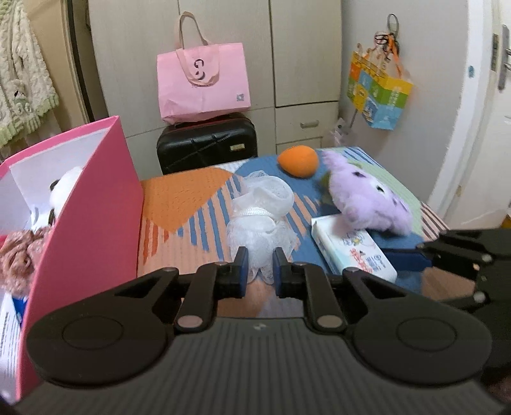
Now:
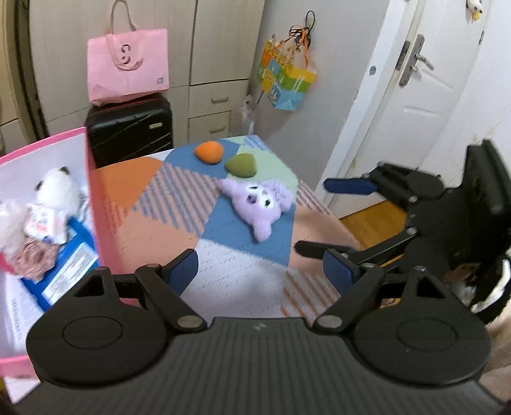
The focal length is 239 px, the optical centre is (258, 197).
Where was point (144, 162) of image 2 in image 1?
[207, 173]
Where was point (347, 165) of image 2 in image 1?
[453, 192]
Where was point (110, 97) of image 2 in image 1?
[185, 114]
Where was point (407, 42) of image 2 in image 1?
[495, 36]
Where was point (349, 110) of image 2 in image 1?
[454, 123]
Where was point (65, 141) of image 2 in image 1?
[91, 136]
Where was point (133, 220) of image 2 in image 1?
[174, 249]
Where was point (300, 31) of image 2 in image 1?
[386, 37]
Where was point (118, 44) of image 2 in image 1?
[191, 59]
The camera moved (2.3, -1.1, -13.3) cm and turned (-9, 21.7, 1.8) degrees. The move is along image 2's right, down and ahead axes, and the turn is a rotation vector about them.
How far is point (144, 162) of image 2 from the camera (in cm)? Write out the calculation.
Match in image 1: (207, 173)
Lens distortion: too large to triangulate
Depth by eye ≈ 39.6 cm
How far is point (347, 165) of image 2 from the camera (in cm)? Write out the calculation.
Match in image 1: (453, 192)
Lens distortion: too large to triangulate
Depth by eye ≈ 95.9 cm
